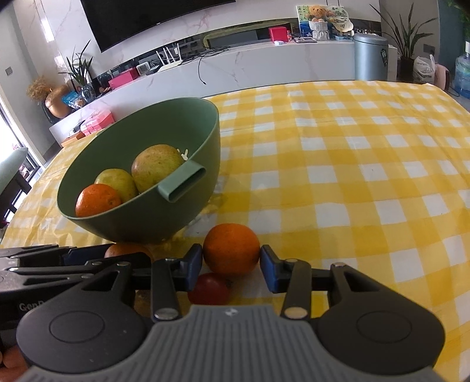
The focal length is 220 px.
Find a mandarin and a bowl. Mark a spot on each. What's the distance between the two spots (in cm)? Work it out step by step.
Mandarin: at (231, 248), depth ~ 13.5 cm
Bowl: at (185, 124), depth ~ 26.7 cm
Offset across the image ~ 13.9 cm
Depth offset = 26.7 - 13.5 = 13.2 cm
Total distance = sqrt(offset across the image**2 + depth offset**2) = sqrt(13.9**2 + 13.2**2) = 19.2 cm
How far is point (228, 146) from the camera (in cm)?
29.6
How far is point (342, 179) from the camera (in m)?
0.209
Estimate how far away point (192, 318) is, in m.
0.053
